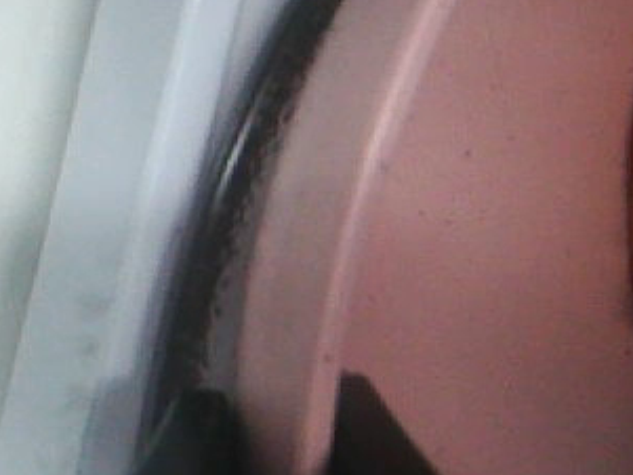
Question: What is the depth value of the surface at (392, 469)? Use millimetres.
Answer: 97 mm

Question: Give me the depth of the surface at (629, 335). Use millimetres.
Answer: 168 mm

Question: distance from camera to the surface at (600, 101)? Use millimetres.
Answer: 158 mm

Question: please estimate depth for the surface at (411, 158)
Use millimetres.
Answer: 141 mm

